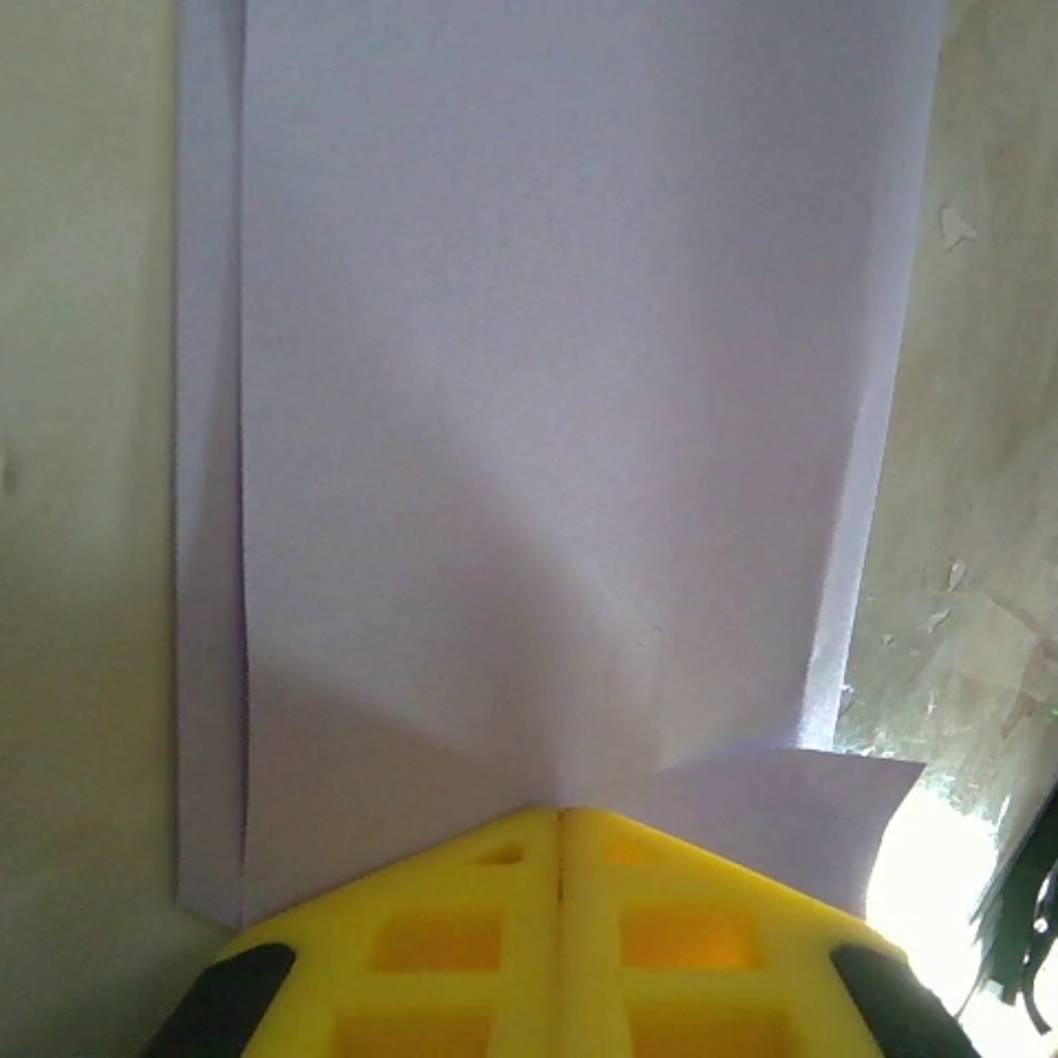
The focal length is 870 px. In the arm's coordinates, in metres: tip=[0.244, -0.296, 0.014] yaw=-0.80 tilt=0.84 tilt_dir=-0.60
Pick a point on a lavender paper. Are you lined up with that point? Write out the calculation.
Lavender paper: at (567, 397)
Where the gripper would land if lowered vertically: (544, 843)
Offset right in the picture ~ 0.002 m
Offset up in the picture ~ 0.050 m
Picture right, in the arm's axes = (cos(yaw), sin(yaw)) = (cos(-0.80), sin(-0.80)) = (0.697, -0.717)
Picture up, in the arm's axes = (-sin(yaw), cos(yaw)) = (0.717, 0.697)
Move = offset right * picture right + offset up * picture up = 0.002 * (0.697, -0.717) + 0.050 * (0.717, 0.697) = (0.037, 0.033) m
New position = tip + move = (0.244, -0.296) + (0.037, 0.033) = (0.281, -0.263) m
Distance to move = sqrt(0.037**2 + 0.033**2) = 0.050 m
Lined up (within 0.02 m)? 0.050 >= 0.02, so no
